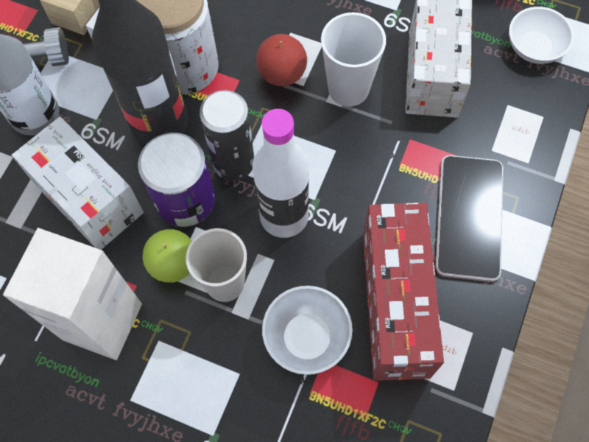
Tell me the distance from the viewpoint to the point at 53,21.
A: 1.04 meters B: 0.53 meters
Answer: A
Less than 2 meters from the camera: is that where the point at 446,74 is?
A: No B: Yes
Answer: B
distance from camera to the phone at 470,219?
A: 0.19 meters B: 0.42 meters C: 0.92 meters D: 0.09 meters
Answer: C
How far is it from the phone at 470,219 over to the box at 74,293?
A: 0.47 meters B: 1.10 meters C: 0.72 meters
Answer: A
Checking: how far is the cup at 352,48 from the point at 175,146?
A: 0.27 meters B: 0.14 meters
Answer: A
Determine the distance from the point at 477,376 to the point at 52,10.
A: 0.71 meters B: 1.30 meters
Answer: A
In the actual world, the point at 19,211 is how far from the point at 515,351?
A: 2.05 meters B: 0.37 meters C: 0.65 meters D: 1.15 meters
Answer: D
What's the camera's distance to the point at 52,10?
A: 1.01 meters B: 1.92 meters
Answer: A
